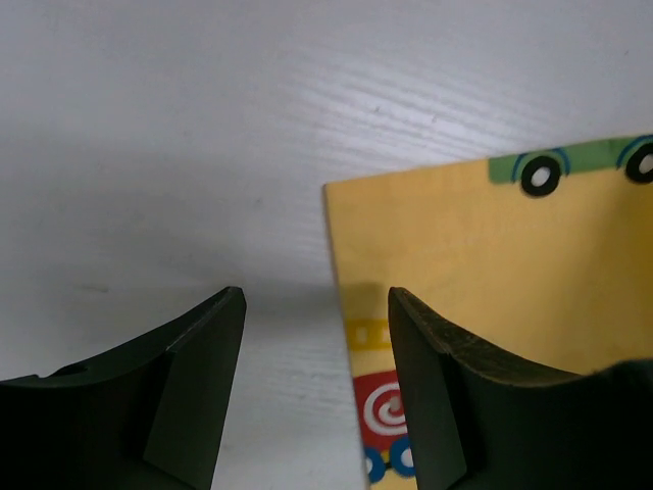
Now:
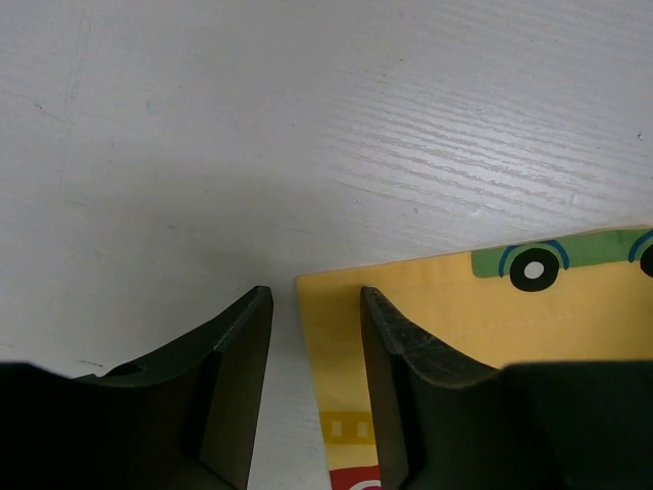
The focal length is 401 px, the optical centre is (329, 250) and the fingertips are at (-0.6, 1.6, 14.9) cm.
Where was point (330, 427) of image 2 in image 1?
[354, 335]
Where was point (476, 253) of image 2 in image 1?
[493, 161]
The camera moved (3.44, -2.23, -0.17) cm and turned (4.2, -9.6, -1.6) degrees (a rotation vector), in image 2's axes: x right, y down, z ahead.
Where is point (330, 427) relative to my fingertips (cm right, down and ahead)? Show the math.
In image 1: (354, 335)
Lens distortion: small
Without the rotation = (354, 335) rotated by (-4.2, 9.6, 1.6) degrees = (421, 371)
Disparity in x = 421 − 330 = 91 px
Pixels from centre = 421 − 329 = 92 px
Depth = (focal length × move right − pixels from centre × move ahead) ÷ disparity = (401 × 3.44 − 92 × (-0.17)) ÷ 91 = (1379.44 − (-15.64)) ÷ 91 = 1395.08 ÷ 91 = 15.3 cm
Right of the camera = (x − centre x) × depth ÷ focal length = (330 − 329) × 15.3 ÷ 401 = 0.0 cm
Down from the camera = (y − centre y) × depth ÷ focal length = (427 − 250) × 15.3 ÷ 401 = 6.8 cm
Offset = (right, down, depth) − fingertips = (0.0, 6.8, 15.3) − (-0.6, 1.6, 14.9) = (0.6, 5.2, 0.4) cm
Would the fingertips close on that exact spot? no
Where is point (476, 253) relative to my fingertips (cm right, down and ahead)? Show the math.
In image 1: (493, 161)
Lens distortion: small
Without the rotation = (493, 161) rotated by (-4.2, 9.6, 1.6) degrees = (577, 191)
Disparity in x = 577 − 476 = 101 px
Pixels from centre = 577 − 329 = 248 px
Depth = (focal length × move right − pixels from centre × move ahead) ÷ disparity = (401 × 3.44 − 248 × (-0.17)) ÷ 101 = (1379.44 − (-42.16)) ÷ 101 = 1421.6 ÷ 101 = 14.1 cm
Right of the camera = (x − centre x) × depth ÷ focal length = (476 − 329) × 14.1 ÷ 401 = 5.2 cm
Down from the camera = (y − centre y) × depth ÷ focal length = (253 − 250) × 14.1 ÷ 401 = 0.1 cm
Offset = (right, down, depth) − fingertips = (5.2, 0.1, 14.1) − (-0.6, 1.6, 14.9) = (5.8, -1.5, -0.8) cm
Would the fingertips close on that exact spot? no
